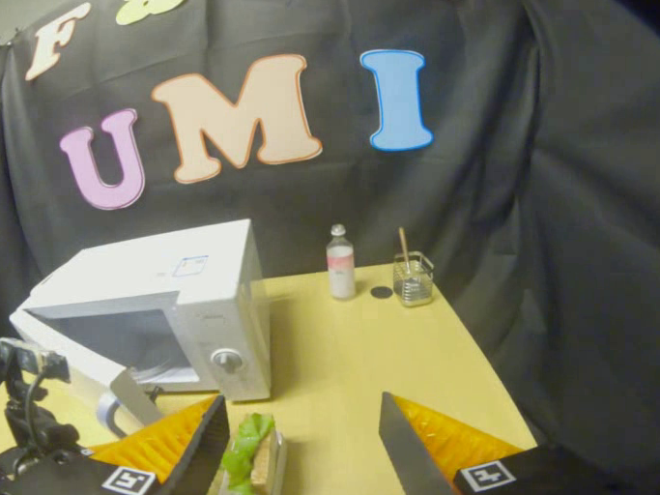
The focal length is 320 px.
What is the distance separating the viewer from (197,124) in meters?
0.63

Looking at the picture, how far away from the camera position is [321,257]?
2.763 feet

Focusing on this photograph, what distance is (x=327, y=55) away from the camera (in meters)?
0.59

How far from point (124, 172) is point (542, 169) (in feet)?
3.63

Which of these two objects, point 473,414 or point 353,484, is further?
point 473,414

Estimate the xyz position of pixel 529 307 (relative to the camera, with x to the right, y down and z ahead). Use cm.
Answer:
(64.4, 19.8, 83.2)

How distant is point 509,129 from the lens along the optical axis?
2.283ft

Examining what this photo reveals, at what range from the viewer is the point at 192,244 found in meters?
0.52

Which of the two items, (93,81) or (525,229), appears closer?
(93,81)

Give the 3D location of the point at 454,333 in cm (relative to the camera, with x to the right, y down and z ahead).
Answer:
(26.2, 19.3, 58.7)

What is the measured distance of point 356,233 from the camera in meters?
0.82

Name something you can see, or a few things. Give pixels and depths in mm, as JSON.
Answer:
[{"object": "table", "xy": [349, 399], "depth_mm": 453}, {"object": "microwave", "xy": [185, 304], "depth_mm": 347}]

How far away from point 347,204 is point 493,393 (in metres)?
0.58

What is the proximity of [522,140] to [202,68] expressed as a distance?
0.83 m

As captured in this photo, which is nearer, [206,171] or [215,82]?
[215,82]

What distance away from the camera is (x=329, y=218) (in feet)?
2.59

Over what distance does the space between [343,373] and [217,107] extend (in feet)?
2.25

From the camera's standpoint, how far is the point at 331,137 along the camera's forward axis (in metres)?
0.69
